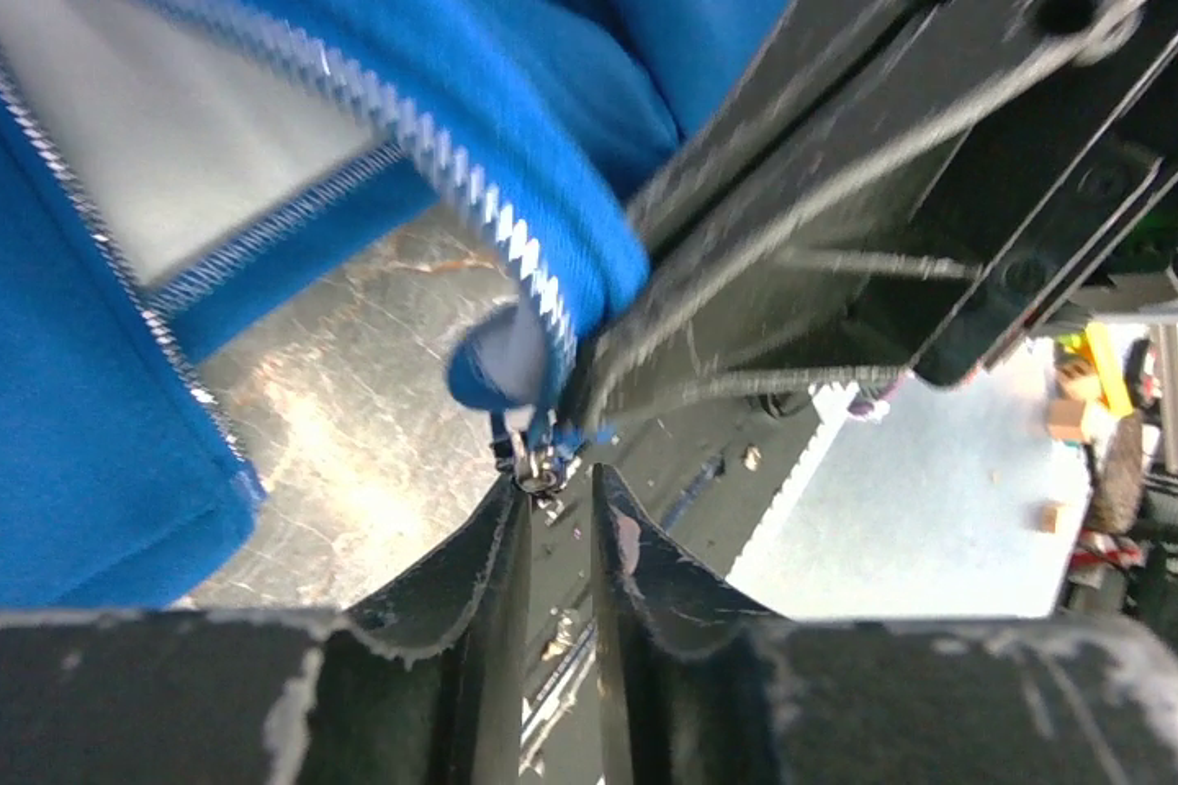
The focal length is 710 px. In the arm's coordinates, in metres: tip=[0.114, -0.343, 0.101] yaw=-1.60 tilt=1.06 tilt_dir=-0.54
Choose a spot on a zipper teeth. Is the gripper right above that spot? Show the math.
Zipper teeth: at (0, 80)
Where the gripper would land: (367, 451)
Offset right in the image ≈ -0.088 m
Offset up in the image ≈ 0.086 m
Image right, in the arm's axes = (cos(yaw), sin(yaw)) = (cos(-1.60), sin(-1.60)) = (-0.029, -1.000)
Image up, in the arm's axes = (-sin(yaw), cos(yaw)) = (1.000, -0.029)
Move = offset right × image right + offset up × image up = -0.088 × (-0.029, -1.000) + 0.086 × (1.000, -0.029) = (0.089, 0.086) m
Target = tip + move = (0.114, -0.343) + (0.089, 0.086) = (0.203, -0.257) m
Distance to move = √(0.089² + 0.086²) = 0.124 m
Lined up (within 0.02 m)? 0.124 ≥ 0.02, so no
